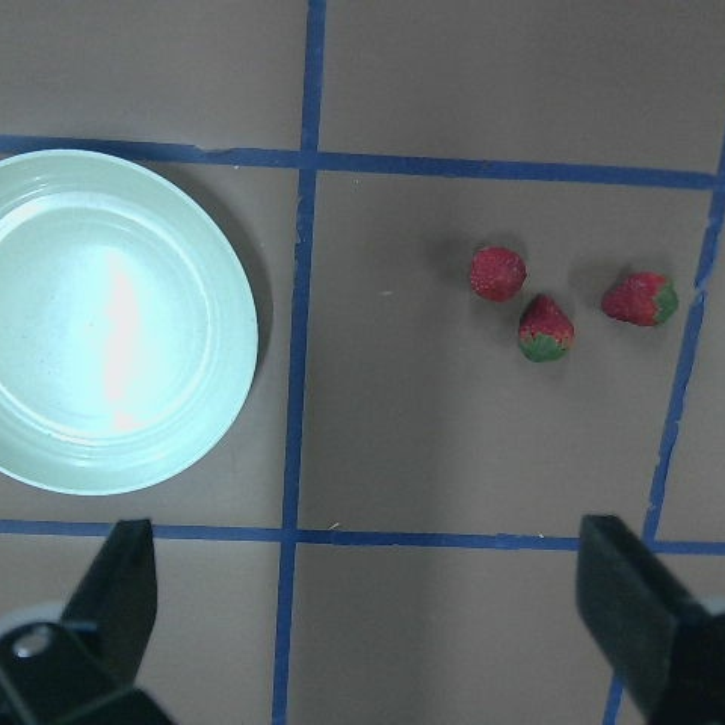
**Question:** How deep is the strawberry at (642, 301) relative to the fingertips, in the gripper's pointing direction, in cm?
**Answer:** About 24.8 centimeters.

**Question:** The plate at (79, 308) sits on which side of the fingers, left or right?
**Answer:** Left.

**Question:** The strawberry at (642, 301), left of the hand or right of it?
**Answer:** Right.

